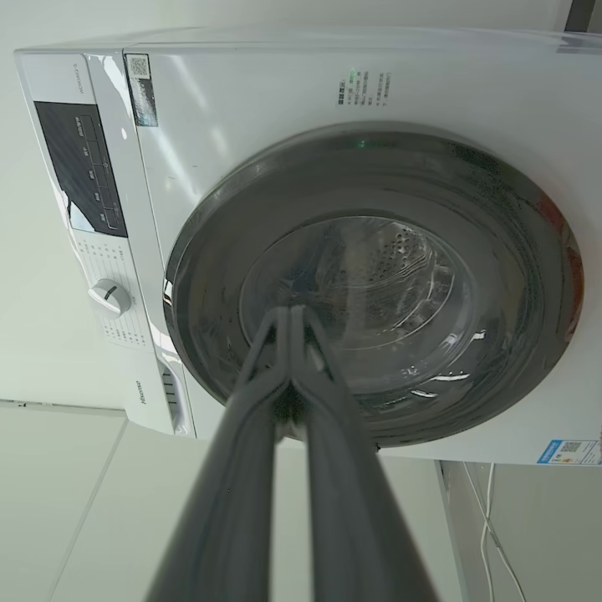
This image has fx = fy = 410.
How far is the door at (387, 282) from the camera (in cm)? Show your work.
Actual size ≈ 45.2 cm
Edges: (183, 225), (570, 334)
Apparent size = sqrt((570 - 183)^2 + (334 - 225)^2) = 402 px
Distance = focal length * actual size / apparent size = 410 * 45.2 / 402 = 46.1 cm
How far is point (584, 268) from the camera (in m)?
0.466
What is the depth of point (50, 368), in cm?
150.0
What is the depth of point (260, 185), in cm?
39.4
